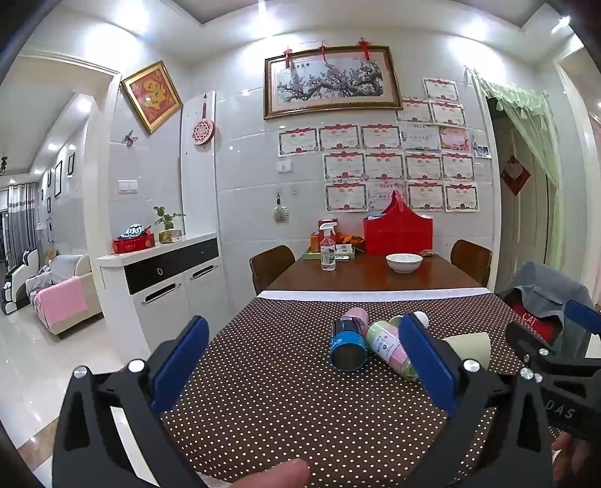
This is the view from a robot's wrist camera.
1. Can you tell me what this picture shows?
Two black grippers with blue pads reach toward cups lying on a polka-dot tablecloth in a home dining area, with rows of certificates and a framed painting on the wall behind.
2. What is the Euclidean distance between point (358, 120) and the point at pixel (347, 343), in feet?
About 4.8 feet, straight-line.
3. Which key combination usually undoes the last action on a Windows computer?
Ctrl+Z
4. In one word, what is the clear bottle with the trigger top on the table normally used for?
Spraying
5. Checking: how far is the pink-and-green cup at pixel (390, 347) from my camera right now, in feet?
The pink-and-green cup at pixel (390, 347) sits about 1.2 feet away.
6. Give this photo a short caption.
Grippers over a dining table
